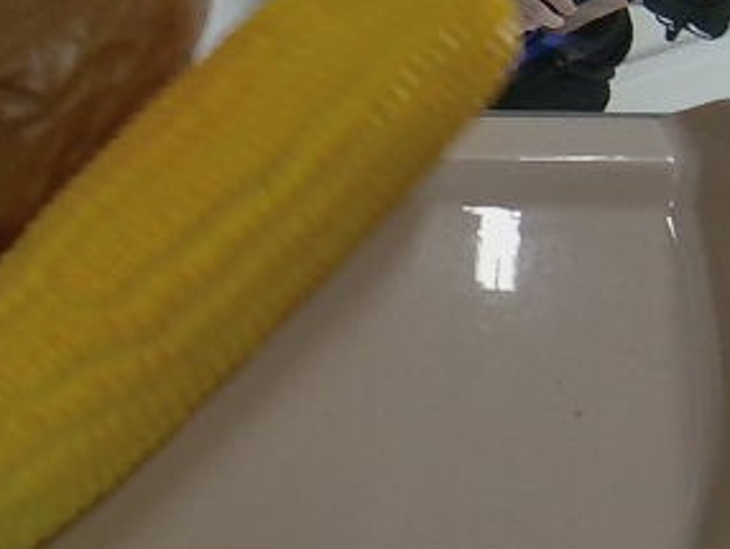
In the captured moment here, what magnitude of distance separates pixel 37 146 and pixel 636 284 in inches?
4.67

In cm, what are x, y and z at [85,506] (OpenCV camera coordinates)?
(-4.0, 3.3, 16.5)

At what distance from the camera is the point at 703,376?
225 mm

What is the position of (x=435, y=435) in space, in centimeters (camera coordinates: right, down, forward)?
(1.2, 2.8, 20.7)

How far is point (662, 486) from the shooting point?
21.2 centimetres

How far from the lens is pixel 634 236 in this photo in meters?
0.240

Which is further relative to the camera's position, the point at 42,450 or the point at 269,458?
the point at 269,458

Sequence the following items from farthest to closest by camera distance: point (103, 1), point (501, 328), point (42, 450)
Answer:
point (501, 328) > point (103, 1) > point (42, 450)

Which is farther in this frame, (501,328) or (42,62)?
(501,328)

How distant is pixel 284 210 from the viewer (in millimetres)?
172

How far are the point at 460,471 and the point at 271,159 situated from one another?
0.067m

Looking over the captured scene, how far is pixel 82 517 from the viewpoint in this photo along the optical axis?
17.3 centimetres

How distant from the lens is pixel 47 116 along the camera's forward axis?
0.173 metres

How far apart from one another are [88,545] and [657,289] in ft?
0.393

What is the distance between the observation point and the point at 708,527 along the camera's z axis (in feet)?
0.674

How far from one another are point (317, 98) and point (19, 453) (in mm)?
67

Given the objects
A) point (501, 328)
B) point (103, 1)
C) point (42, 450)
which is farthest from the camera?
point (501, 328)

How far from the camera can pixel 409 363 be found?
0.212 m

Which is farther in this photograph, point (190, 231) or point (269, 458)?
point (269, 458)

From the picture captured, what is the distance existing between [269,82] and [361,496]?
0.070 m

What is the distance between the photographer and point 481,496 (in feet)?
0.666

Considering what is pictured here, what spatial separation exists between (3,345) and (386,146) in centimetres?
6.5

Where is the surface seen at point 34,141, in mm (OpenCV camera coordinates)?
(-49, -20, 173)
